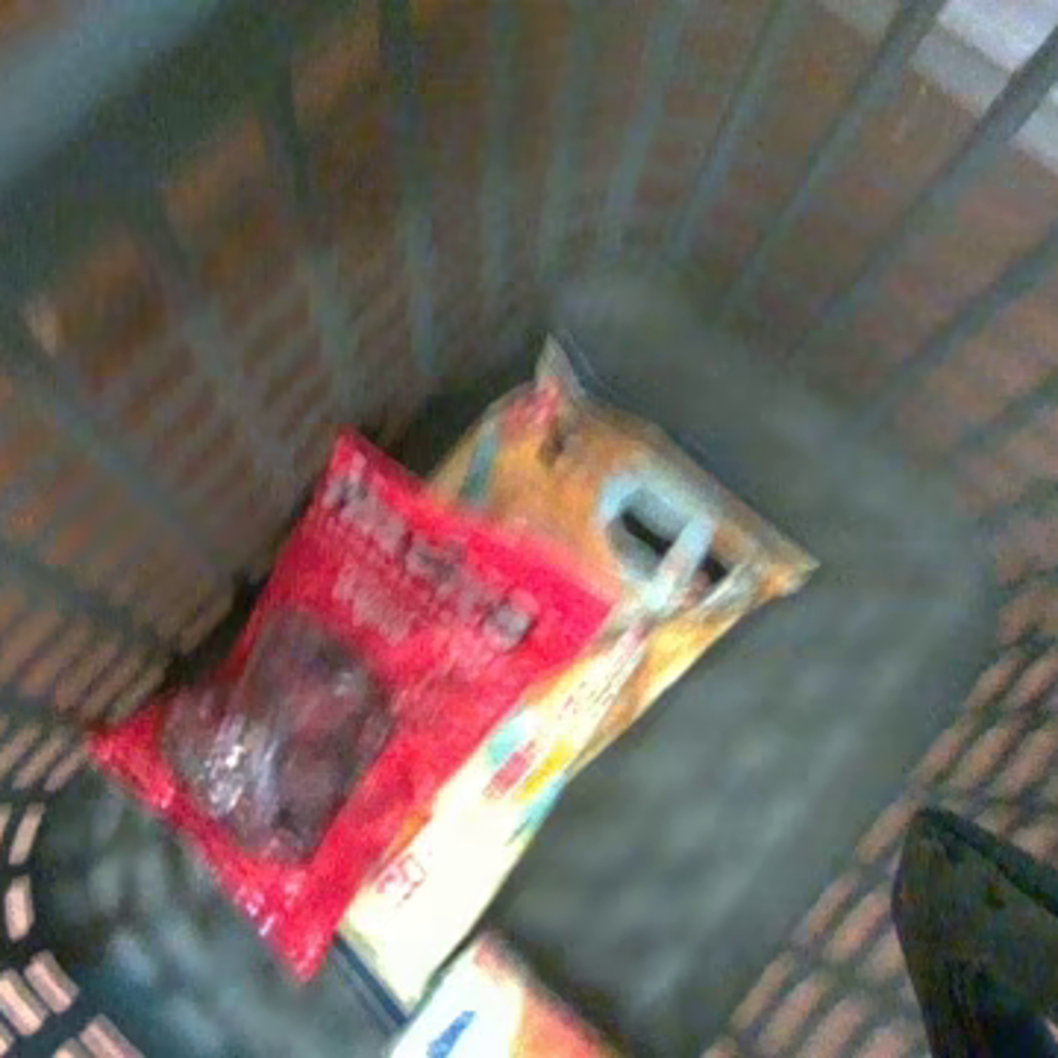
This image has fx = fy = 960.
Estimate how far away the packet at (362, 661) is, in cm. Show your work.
True span ≈ 14.8 cm
Edges: (203, 853), (481, 519)
Apparent span = sqrt((481 - 203)^2 + (853 - 519)^2) = 435 px
Depth = focal length * true span / apparent span = 960 * 14.8 / 435 = 32.7 cm
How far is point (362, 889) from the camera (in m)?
0.323
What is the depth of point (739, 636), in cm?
37.8
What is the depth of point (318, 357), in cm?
27.6
